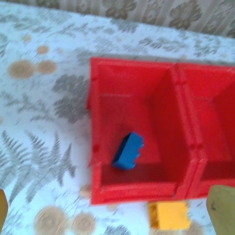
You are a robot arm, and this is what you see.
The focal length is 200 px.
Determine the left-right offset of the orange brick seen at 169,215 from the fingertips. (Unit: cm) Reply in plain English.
Probably 7.9 cm right.
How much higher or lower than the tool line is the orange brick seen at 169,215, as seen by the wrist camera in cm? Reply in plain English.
Just 13.5 cm down.
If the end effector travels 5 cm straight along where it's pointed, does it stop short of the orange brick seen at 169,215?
yes
